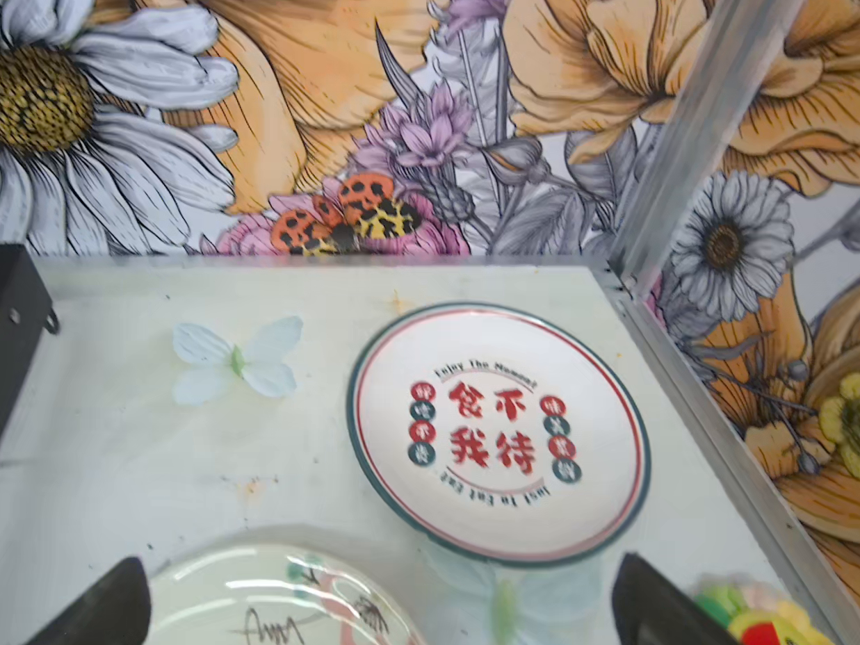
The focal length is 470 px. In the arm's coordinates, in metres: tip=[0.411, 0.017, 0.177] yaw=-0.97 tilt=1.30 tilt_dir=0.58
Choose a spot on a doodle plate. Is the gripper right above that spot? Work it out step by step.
Doodle plate: at (497, 425)
Where the gripper would land: below the picture
Gap right in the picture ≈ 0.095 m
Gap up in the picture ≈ 0.158 m
Picture right, in the arm's axes = (cos(yaw), sin(yaw)) = (cos(-0.97), sin(-0.97)) = (0.565, -0.825)
Picture up, in the arm's axes = (-sin(yaw), cos(yaw)) = (0.825, 0.565)
Move = gap right × picture right + gap up × picture up = 0.095 × (0.565, -0.825) + 0.158 × (0.825, 0.565) = (0.184, 0.011) m
Goal = tip + move = (0.411, 0.017) + (0.184, 0.011) = (0.595, 0.028) m
Distance to move = √(0.184² + 0.011²) = 0.184 m
Lined up (within 0.02 m)? 0.184 ≥ 0.02, so no
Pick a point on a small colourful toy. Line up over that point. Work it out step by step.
Small colourful toy: at (765, 622)
Where the gripper would land: below the picture
Gap right in the picture ≈ 0.208 m
Gap up in the picture ≈ 0.040 m
Picture right, in the arm's axes = (cos(yaw), sin(yaw)) = (cos(-0.97), sin(-0.97)) = (0.565, -0.825)
Picture up, in the arm's axes = (-sin(yaw), cos(yaw)) = (0.825, 0.565)
Move = gap right × picture right + gap up × picture up = 0.208 × (0.565, -0.825) + 0.040 × (0.825, 0.565) = (0.151, -0.149) m
Goal = tip + move = (0.411, 0.017) + (0.151, -0.149) = (0.562, -0.132) m
Distance to move = √(0.151² + (-0.149)²) = 0.212 m
Lined up before the move (within 0.02 m)? 0.212 ≥ 0.02, so no
